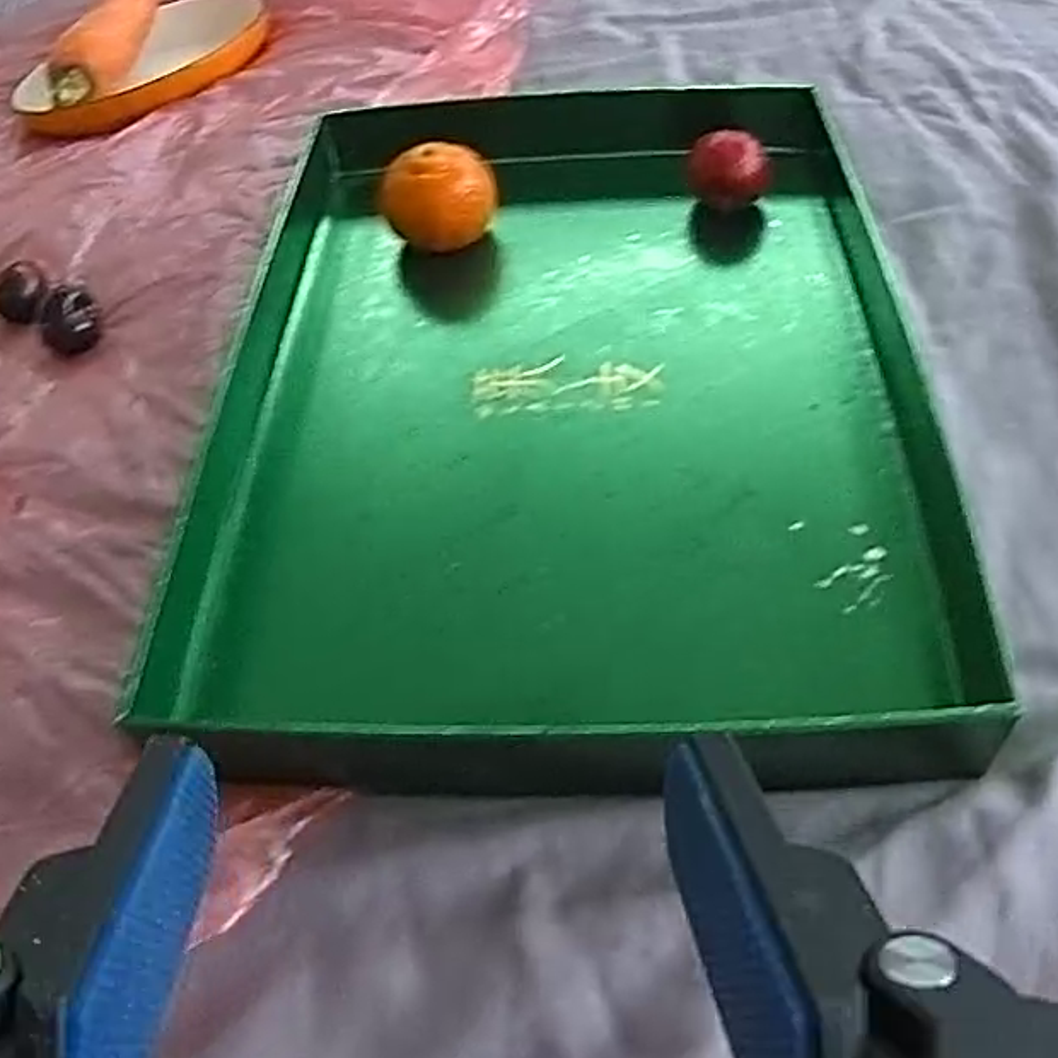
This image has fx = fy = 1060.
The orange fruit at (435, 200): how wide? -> about 4.6 centimetres
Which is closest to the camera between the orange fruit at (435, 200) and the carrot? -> the orange fruit
